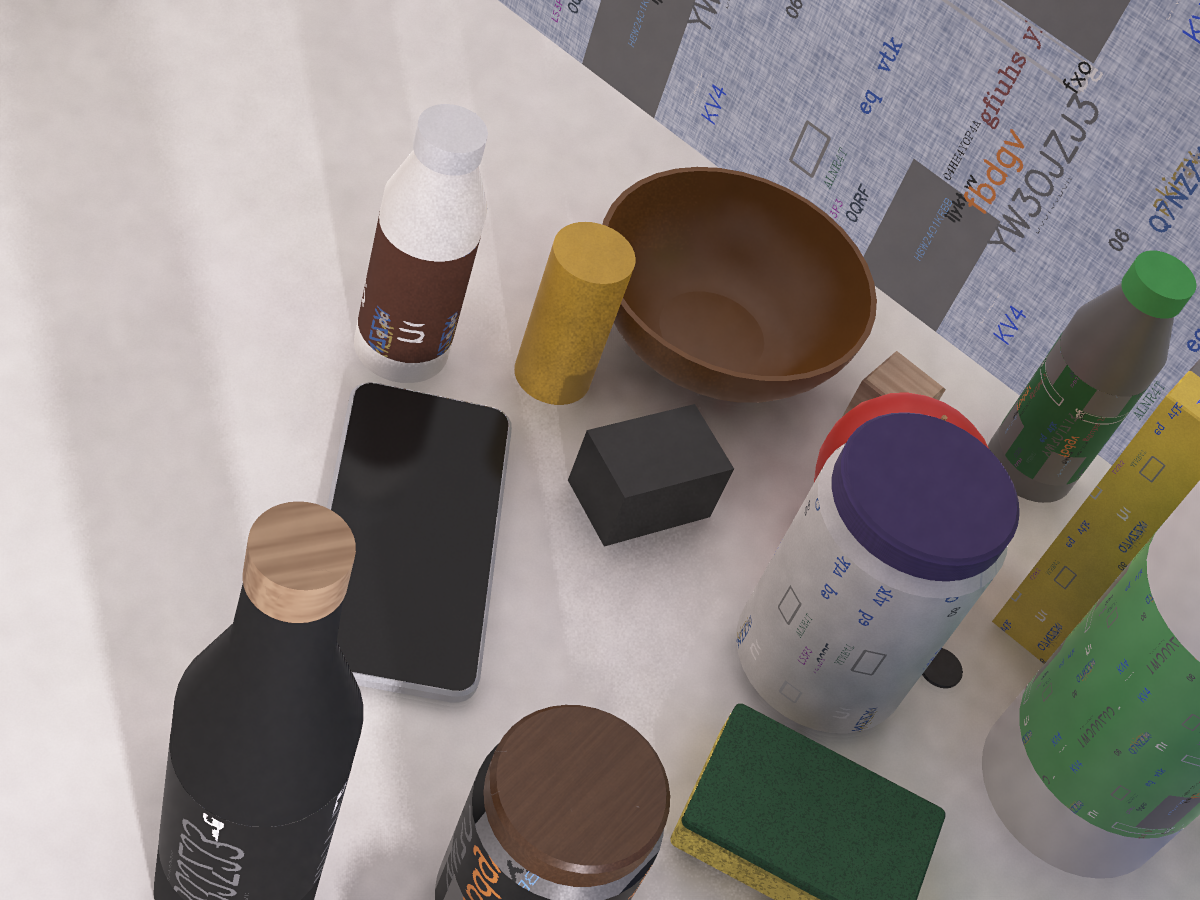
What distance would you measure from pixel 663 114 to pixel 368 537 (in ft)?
2.25

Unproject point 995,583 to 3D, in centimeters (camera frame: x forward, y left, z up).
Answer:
(85.1, -19.1, -6.5)

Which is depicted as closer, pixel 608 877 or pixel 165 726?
pixel 608 877

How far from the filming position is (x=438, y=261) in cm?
77.4

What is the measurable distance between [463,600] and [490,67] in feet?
1.20

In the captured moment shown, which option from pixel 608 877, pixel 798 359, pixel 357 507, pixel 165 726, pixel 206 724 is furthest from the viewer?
pixel 798 359

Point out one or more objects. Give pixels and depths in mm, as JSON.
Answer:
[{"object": "jar", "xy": [876, 571], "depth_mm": 684}, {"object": "bottle", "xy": [424, 248], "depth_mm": 768}]

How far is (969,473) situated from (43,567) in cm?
38.2

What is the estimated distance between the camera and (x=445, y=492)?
794mm

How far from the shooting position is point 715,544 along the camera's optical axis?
824 mm

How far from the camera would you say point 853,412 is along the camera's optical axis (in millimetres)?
817

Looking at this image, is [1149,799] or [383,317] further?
[383,317]

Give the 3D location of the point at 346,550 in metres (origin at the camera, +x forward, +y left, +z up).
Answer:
(0.494, 0.071, -0.028)

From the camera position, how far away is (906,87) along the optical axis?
1.21m

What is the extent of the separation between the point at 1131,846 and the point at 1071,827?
26 mm

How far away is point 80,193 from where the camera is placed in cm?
86.2

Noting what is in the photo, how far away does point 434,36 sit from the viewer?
3.278ft

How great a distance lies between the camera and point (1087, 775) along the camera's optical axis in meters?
0.71
